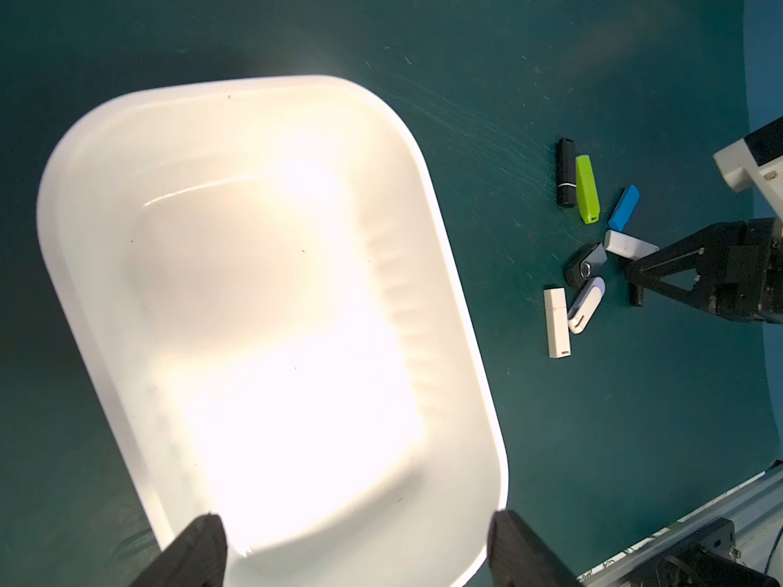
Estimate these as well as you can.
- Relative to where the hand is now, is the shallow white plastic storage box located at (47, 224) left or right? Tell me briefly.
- Left!
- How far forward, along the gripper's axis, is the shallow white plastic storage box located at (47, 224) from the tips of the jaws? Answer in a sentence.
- It's 5.3 cm.
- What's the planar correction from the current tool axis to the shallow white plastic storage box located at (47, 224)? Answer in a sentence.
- The gripper should go 10.0 cm to the left and 5.3 cm up.
